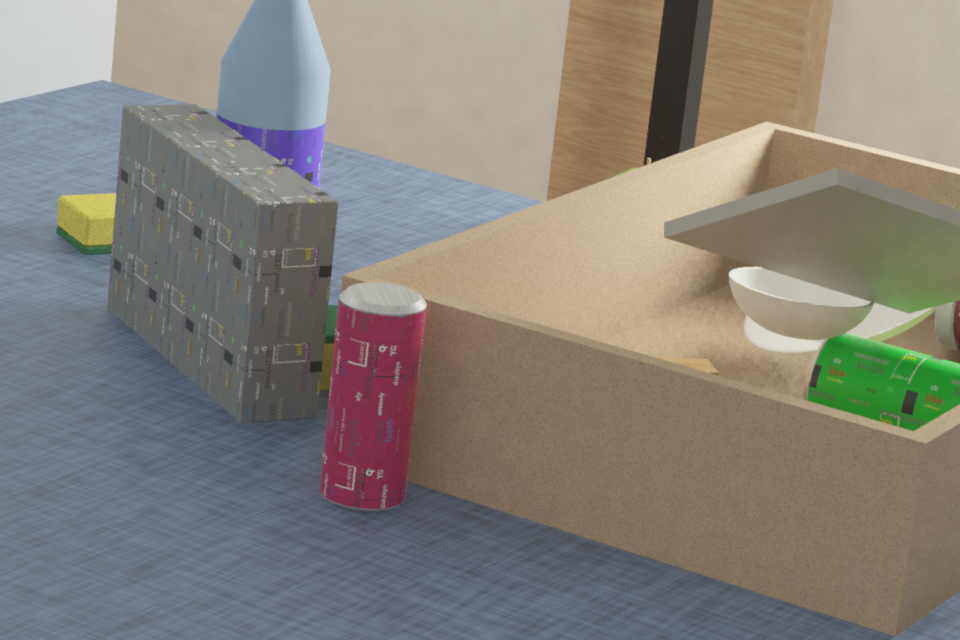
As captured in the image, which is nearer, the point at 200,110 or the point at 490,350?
the point at 490,350

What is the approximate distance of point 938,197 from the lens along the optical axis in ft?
8.311

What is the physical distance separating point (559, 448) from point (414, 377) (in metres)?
0.099

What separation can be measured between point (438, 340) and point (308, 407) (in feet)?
0.509

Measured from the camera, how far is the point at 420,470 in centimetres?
211.1

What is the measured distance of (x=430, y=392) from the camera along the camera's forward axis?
2.095 m

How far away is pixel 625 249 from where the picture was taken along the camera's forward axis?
2419mm

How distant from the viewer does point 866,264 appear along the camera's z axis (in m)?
2.190

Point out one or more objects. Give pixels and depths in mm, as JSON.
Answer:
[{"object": "can", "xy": [372, 397], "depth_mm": 2028}, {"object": "box", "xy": [222, 261], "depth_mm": 2196}]

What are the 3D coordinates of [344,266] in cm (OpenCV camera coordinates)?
(-10.2, -4.0, 253.7)

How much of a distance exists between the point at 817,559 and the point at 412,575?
23.8 cm

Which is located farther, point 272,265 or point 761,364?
point 761,364

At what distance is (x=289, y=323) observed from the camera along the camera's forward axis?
217.7cm

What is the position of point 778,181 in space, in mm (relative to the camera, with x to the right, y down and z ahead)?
(230, -107, 2600)

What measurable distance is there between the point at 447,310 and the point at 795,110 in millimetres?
3120

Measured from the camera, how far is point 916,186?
254.1 cm

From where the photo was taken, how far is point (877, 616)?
6.447 feet

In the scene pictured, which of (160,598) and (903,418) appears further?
(903,418)
